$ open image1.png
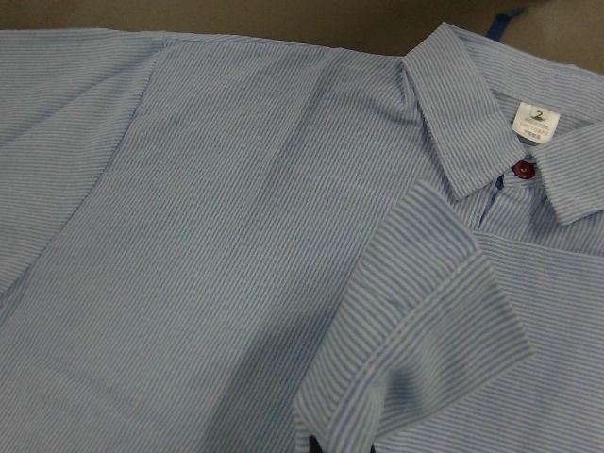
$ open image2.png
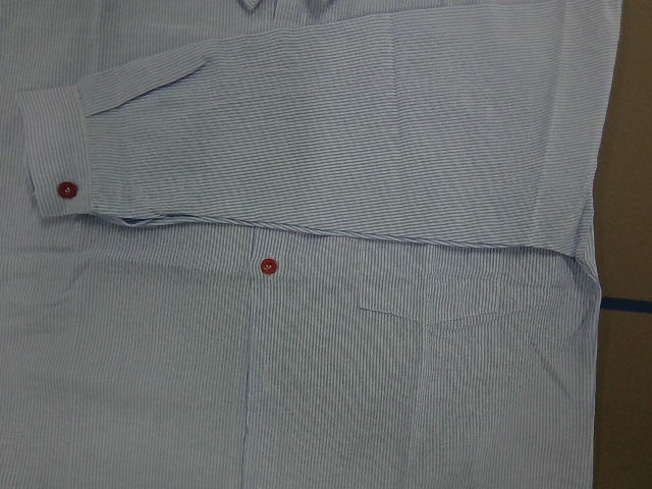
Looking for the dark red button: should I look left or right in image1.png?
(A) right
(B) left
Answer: A
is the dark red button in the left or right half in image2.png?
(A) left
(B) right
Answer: A
